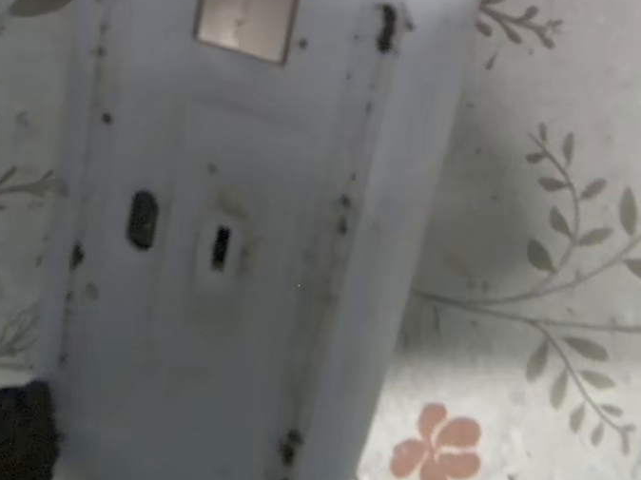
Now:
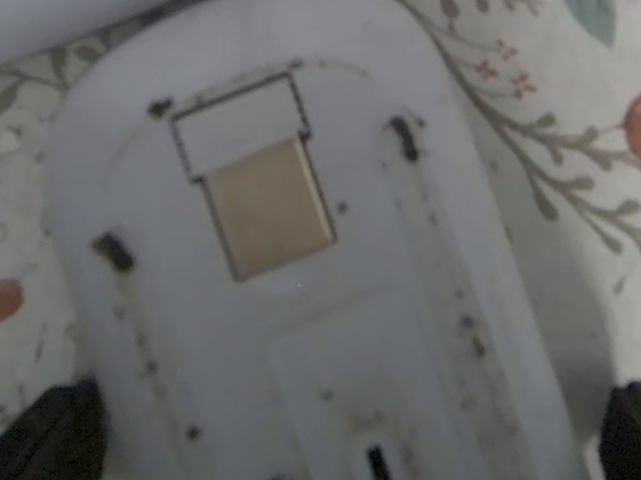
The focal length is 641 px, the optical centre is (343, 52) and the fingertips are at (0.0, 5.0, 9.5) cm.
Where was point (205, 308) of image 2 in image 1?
[159, 39]
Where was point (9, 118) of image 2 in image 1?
out of view
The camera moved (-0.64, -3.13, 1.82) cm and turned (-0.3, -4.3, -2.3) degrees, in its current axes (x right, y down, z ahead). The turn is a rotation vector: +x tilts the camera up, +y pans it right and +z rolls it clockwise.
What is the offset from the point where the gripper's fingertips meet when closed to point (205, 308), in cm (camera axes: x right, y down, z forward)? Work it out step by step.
Same point in image 1: (159, 39)
Lens distortion: small
With the camera's turn undone = (159, 39) rotated by (0.3, 4.3, 2.3) degrees = (211, 30)
Disparity in y = 30 - 308 = -278 px
Pixels from centre = 30 - 52 = -22 px
Depth = (focal length × move down - pixels from centre × move ahead) / disparity = (641 × (-3.13) - (-22) × 1.82) / (-278) = (-2006.33 - (-40.04)) / (-278) = -1966.29 / (-278) = 7.1 cm
Right of the camera = (x - centre x) × depth / focal length = (205 - 343) × 7.1 / 641 = -1.5 cm
Down from the camera = (y - centre y) × depth / focal length = (308 - 52) × 7.1 / 641 = 2.8 cm
Offset = (right, down, depth) - fingertips = (-1.5, 2.8, 7.1) - (0.0, 5.0, 9.5) = (-1.5, -2.2, -2.4) cm
Between the fingers? no
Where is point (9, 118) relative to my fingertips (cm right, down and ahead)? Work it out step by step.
Same point in image 1: out of view, so can't triangulate
Depth by eye ≈ 9.5 cm
Right of the camera = (x - centre x) × depth / focal length = (9 - 343) × 9.5 / 641 = -5.0 cm
Down from the camera = (y - centre y) × depth / focal length = (118 - 52) × 9.5 / 641 = 1.0 cm
Offset = (right, down, depth) - fingertips = (-5.0, 1.0, 9.5) - (0.0, 5.0, 9.5) = (-5.0, -4.0, 0.0) cm
Between the fingers? no
